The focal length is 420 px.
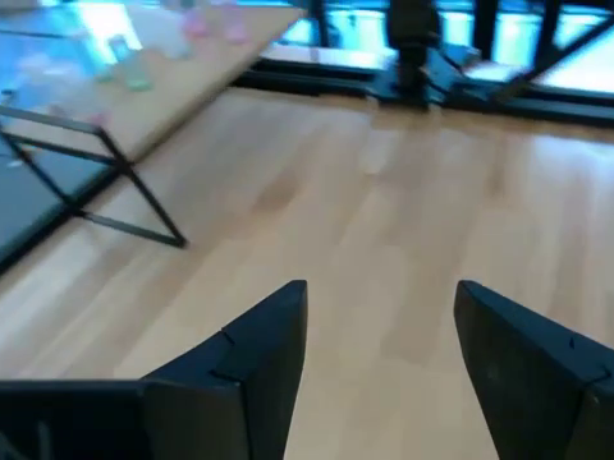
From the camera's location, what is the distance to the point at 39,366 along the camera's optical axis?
44.7 centimetres

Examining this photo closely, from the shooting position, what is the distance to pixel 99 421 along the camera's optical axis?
36mm

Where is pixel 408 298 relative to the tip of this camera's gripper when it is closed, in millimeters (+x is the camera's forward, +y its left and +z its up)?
(313, -86, -51)

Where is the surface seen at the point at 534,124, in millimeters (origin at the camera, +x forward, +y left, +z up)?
(589, -339, 158)

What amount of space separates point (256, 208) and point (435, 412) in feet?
1.107

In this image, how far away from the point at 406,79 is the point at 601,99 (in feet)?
0.960

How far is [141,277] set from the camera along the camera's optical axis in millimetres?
510

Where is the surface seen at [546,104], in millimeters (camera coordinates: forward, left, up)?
(593, -362, 190)

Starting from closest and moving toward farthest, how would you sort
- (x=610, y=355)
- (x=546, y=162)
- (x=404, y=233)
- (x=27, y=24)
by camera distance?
1. (x=610, y=355)
2. (x=404, y=233)
3. (x=546, y=162)
4. (x=27, y=24)

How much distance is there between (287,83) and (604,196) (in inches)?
21.51

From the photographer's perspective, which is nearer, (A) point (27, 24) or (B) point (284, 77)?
(B) point (284, 77)

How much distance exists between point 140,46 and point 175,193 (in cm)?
21.9

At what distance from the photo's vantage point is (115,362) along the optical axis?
43.2 centimetres

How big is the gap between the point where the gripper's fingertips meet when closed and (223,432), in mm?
61

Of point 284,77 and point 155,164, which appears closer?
point 155,164

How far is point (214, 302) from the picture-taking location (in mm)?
464

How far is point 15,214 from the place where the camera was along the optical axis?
7.187 feet

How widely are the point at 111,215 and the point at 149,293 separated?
17.5 centimetres

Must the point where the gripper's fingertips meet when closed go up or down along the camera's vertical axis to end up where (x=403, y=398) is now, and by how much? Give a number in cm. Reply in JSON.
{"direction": "down", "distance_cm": 12.6}

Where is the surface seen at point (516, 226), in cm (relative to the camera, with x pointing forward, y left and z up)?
(46.0, -24.3, 0.4)

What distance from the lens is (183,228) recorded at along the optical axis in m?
0.560

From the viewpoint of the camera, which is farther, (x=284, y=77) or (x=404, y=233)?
(x=284, y=77)

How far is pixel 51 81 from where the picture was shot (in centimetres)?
48.9

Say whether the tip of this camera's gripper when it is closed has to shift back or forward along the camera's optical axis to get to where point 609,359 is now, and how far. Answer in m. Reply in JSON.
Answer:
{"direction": "back", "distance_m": 0.048}

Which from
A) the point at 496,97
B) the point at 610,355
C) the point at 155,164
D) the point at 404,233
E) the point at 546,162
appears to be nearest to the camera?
the point at 610,355

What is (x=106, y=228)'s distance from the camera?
587mm

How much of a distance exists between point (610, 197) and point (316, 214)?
360 mm
